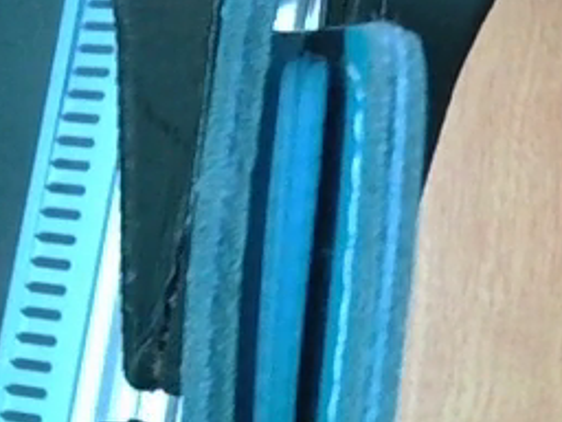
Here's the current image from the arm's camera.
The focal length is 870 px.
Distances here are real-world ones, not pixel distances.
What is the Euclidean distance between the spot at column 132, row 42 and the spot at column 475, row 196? My estimate is 11.5in.
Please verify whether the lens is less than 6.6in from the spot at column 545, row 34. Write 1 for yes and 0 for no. 0
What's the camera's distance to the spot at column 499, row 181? Approximately 13.7in.
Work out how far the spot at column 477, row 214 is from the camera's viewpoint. Approximately 13.7in.
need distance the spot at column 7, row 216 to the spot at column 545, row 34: About 9.9in, straight-line.
